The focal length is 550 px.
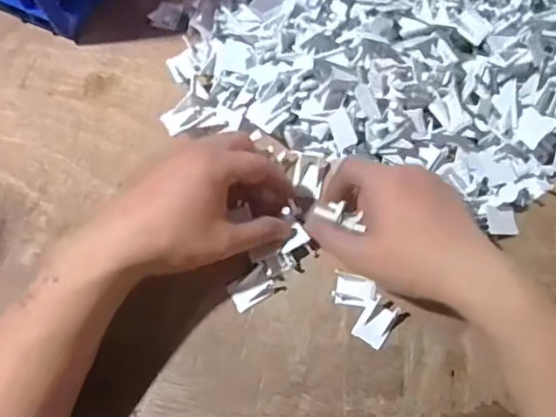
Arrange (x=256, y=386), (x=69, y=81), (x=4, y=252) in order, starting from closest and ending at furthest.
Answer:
(x=256, y=386) → (x=4, y=252) → (x=69, y=81)

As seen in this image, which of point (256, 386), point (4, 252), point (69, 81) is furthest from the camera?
point (69, 81)

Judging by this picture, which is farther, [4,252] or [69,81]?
[69,81]

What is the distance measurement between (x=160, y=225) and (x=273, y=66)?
17.7 cm

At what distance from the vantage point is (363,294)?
0.405m

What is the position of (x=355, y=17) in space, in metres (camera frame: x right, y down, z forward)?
(0.063, -0.152, 0.435)

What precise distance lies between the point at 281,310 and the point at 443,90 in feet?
0.691

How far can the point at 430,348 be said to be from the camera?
387 millimetres

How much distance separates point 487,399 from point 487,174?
0.555ft

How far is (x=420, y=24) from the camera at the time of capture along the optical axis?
1.394 ft

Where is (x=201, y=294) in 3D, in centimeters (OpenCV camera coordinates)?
(-5.6, 6.6, 43.0)

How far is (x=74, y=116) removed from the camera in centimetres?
49.7

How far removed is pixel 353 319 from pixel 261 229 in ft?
0.311

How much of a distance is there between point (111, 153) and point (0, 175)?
0.292 feet

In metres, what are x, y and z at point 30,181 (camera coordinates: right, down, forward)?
(-0.199, -0.021, 0.475)

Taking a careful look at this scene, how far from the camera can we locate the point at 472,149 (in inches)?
16.74

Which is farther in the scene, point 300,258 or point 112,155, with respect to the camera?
point 112,155

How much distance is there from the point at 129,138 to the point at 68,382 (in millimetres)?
209

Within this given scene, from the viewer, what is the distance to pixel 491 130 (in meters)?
0.428

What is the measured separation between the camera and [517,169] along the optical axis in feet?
1.388

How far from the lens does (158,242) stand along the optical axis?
0.361m

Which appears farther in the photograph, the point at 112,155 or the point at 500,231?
the point at 112,155

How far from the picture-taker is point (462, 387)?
0.372m
